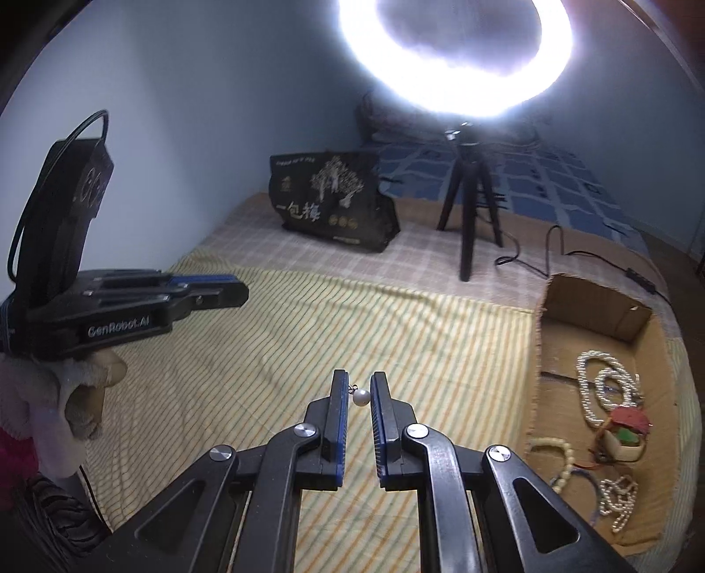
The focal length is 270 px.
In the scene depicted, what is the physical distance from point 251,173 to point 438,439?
734 millimetres

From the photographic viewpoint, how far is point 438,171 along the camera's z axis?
2.170ft

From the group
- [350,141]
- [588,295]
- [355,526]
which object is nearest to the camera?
[355,526]

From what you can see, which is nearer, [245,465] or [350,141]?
[245,465]

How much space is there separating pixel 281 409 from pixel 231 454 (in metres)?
0.19

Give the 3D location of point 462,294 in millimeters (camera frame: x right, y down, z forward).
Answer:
(133, -15, 317)

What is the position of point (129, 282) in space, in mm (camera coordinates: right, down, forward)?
(-157, -17, 140)

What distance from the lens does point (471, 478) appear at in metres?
0.06

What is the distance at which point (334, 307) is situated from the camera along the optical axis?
331 mm

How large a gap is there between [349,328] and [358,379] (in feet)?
0.21

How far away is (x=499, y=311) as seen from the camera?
0.28m

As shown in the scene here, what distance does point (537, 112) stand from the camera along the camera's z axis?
23.95 inches

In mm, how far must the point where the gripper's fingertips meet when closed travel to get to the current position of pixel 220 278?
117

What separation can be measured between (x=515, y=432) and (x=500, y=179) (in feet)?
2.25

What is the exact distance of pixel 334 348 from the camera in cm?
28.9

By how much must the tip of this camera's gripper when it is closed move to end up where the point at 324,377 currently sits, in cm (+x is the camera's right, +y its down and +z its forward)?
(-3.1, 3.4, 13.4)

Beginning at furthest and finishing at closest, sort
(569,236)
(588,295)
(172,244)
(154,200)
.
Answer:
1. (172,244)
2. (154,200)
3. (569,236)
4. (588,295)

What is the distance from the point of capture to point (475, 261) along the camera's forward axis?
1.179 ft

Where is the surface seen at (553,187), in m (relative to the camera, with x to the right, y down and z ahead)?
(0.564, -0.337, 0.564)

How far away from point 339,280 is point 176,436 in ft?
0.94

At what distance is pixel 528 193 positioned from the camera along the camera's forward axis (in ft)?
1.77

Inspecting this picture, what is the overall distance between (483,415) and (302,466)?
0.20 meters

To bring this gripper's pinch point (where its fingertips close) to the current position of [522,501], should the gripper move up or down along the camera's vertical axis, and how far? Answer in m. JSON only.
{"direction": "down", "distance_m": 0.018}

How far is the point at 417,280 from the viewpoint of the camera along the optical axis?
34.3 cm

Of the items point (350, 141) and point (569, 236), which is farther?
point (350, 141)

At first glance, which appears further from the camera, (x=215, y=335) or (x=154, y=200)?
(x=154, y=200)

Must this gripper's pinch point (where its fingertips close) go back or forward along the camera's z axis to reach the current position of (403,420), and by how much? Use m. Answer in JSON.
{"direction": "back", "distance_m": 0.039}
